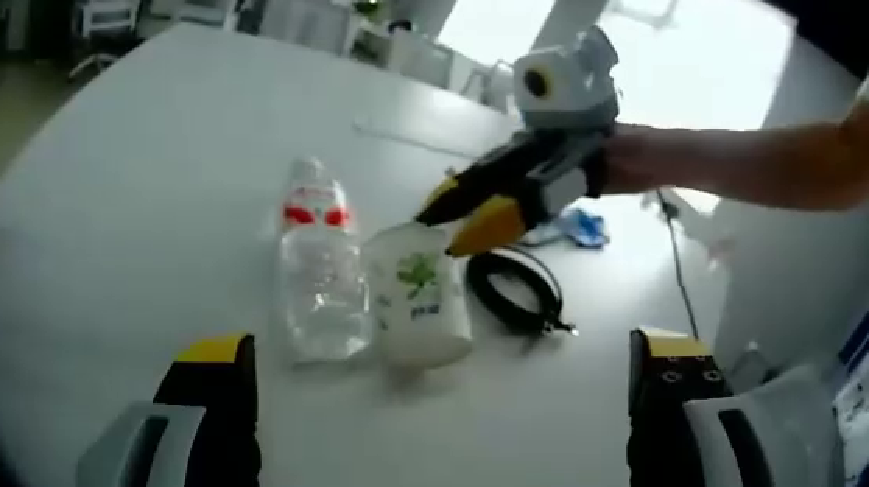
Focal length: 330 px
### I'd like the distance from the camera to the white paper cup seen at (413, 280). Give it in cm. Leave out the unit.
19.1

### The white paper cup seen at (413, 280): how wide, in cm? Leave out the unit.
5.5

